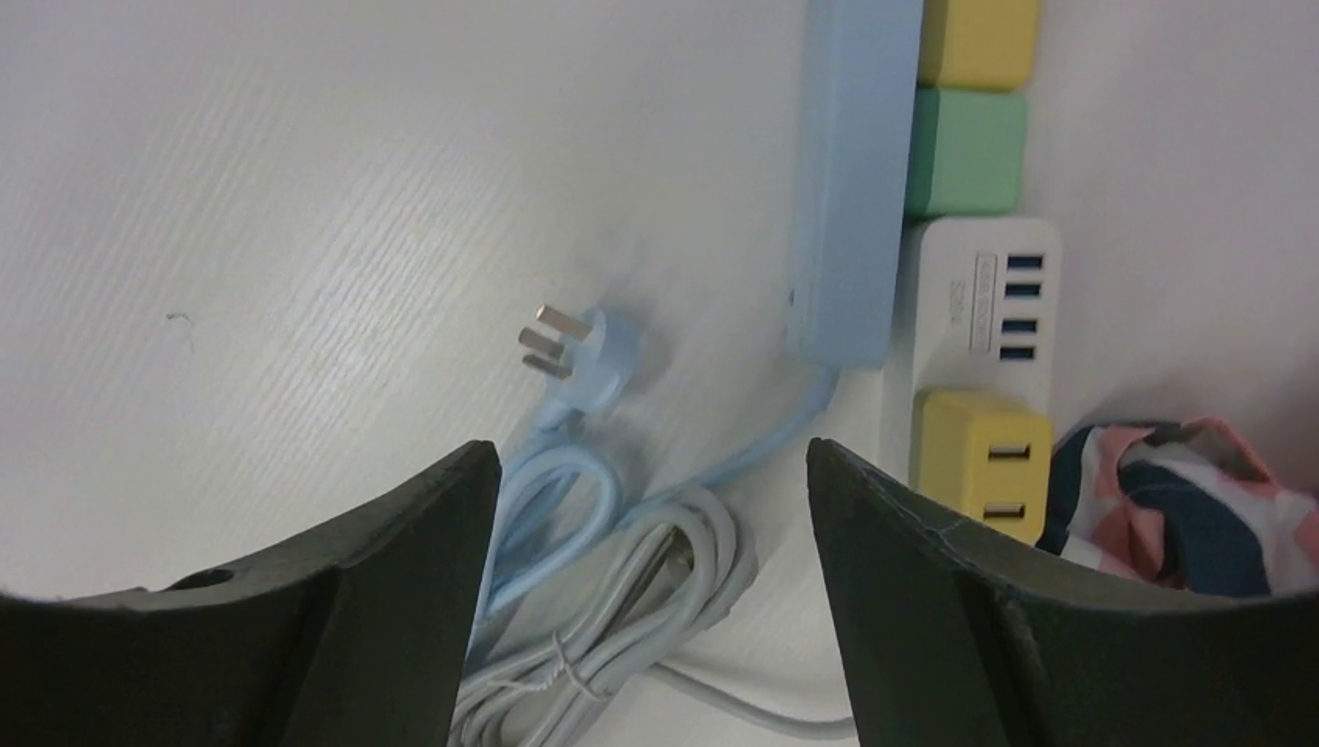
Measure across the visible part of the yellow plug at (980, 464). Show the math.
Physical span ≈ 4.3 cm
Opposite edges: (911, 457), (1049, 471)
Apparent span = √((1049 − 911)² + (471 − 457)²) = 139 px
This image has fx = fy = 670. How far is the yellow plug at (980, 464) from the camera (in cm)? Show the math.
Distance = focal length × physical span ÷ apparent span = 670 × 4.3 ÷ 139 = 20.7 cm
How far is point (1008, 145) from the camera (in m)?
0.224
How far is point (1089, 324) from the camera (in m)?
0.258
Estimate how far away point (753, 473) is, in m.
0.269
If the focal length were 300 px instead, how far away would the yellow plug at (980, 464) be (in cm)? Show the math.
Distance = focal length × physical span ÷ apparent span = 300 × 4.3 ÷ 139 = 9.3 cm
